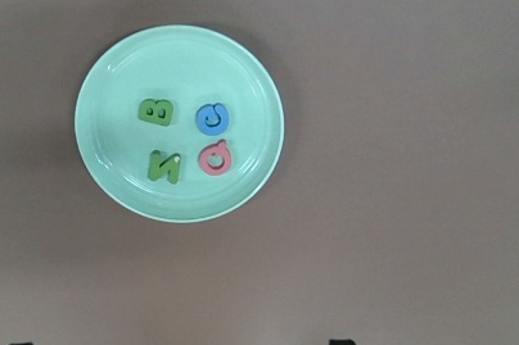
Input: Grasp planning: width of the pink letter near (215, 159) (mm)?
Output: 33mm.
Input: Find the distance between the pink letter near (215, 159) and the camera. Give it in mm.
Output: 504mm.
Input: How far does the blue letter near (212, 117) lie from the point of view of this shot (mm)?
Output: 485mm.
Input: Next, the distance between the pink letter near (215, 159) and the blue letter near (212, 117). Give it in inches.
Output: 1.8in.
